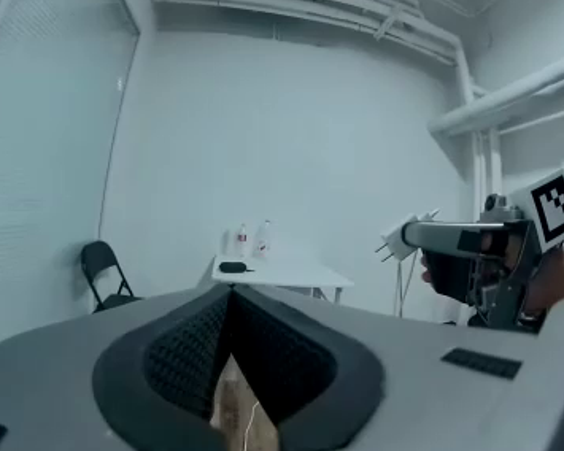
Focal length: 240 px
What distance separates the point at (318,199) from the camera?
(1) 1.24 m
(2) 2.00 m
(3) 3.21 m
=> 2
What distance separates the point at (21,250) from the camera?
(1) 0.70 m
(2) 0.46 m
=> 1
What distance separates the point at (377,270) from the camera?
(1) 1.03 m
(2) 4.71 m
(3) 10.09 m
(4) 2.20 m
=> 4
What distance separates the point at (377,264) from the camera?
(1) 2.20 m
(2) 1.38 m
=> 1
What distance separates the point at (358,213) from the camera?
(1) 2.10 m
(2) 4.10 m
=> 1
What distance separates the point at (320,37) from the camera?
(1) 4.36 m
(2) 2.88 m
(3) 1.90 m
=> 3
